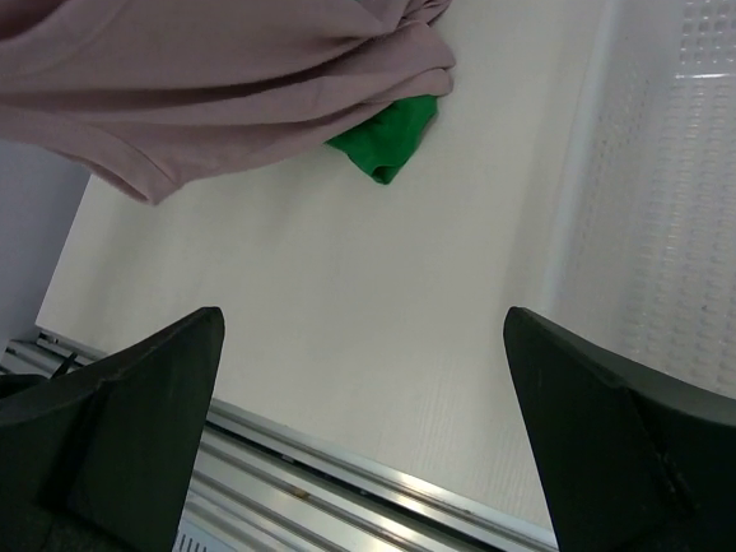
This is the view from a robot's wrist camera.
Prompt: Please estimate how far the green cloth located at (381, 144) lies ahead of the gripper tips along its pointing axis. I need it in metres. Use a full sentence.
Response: The green cloth located at (381, 144) lies ahead of the gripper tips, along the gripper axis, by 0.341 m.

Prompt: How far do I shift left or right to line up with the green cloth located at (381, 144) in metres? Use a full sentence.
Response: The side offset from the fingertips to the green cloth located at (381, 144) works out to 0.017 m to the right.

